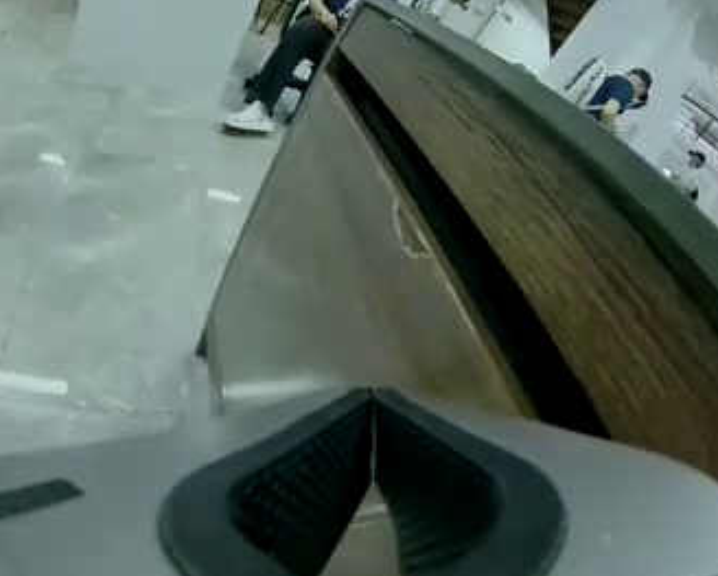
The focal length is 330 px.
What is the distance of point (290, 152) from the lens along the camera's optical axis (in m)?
0.359

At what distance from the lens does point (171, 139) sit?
3.667ft

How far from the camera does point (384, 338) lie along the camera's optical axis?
0.640ft

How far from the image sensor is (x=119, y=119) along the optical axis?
100.7 centimetres

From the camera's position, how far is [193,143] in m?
1.179

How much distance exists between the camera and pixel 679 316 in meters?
0.075

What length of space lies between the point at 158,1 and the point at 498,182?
5.212 feet

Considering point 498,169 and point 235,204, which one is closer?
point 498,169

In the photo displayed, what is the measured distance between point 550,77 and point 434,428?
366.2cm

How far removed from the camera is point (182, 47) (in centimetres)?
110.1

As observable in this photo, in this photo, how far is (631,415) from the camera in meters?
0.086

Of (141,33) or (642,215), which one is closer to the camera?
(642,215)

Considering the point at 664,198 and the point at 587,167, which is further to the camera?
the point at 587,167

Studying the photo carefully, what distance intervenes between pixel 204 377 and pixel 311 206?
1.988 feet

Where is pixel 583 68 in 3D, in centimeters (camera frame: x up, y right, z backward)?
(193.0, 206.5, -219.5)

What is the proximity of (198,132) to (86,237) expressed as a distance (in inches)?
29.63

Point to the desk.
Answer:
(681, 255)

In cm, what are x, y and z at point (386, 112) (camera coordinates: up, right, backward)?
(13.3, 2.0, -22.8)
